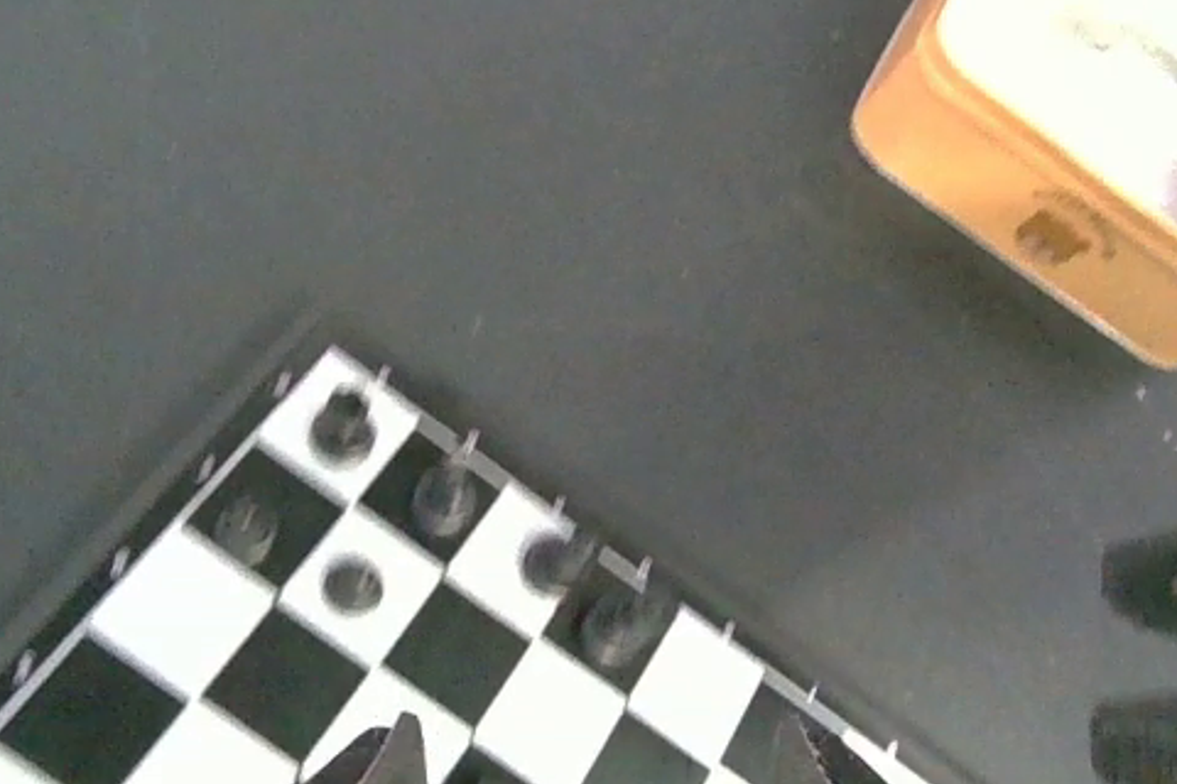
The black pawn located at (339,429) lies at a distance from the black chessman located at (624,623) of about 9.6 centimeters.
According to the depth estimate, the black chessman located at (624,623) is 27.3 centimeters from the camera.
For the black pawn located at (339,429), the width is 1.7 centimeters.
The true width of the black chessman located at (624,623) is 2.0 centimeters.
